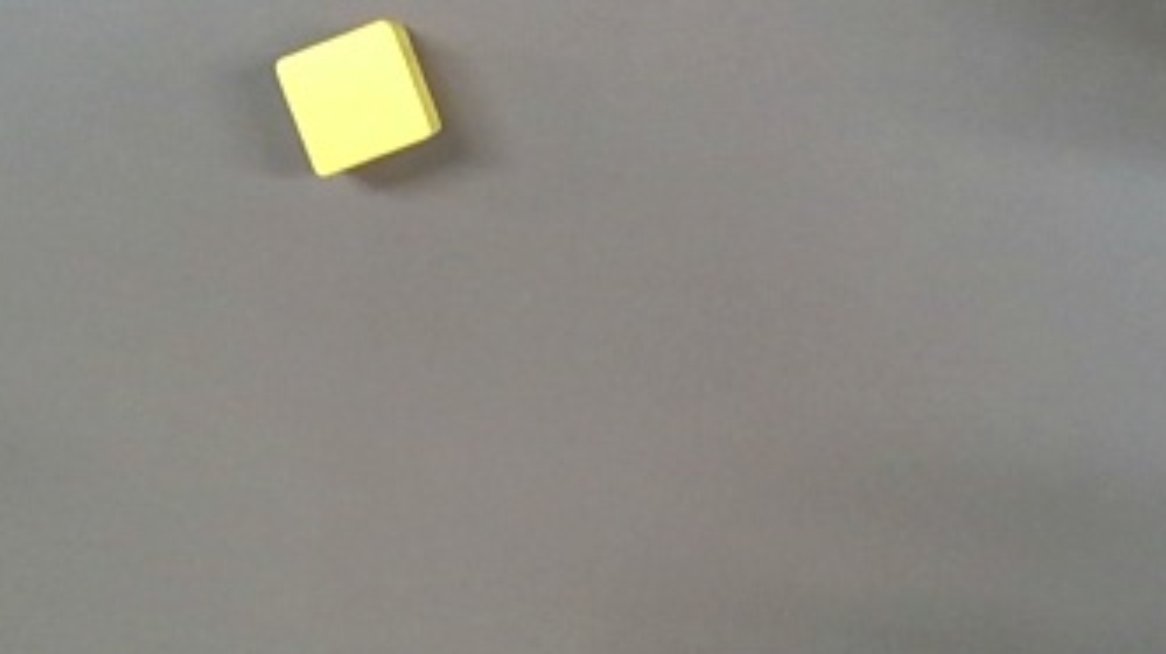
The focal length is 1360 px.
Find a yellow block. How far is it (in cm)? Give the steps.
Pixel: (362, 103)
Edge pixels: (295, 122), (421, 71)
Span in pixels = sqrt((421 - 295)**2 + (122 - 71)**2) = 136 px
Physical span ~ 5.4 cm
Distance = focal length * physical span / span in pixels = 1360 * 5.4 / 136 = 54.0 cm
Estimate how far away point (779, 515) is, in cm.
60.2
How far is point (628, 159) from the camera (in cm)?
58.2
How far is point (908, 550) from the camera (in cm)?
60.3
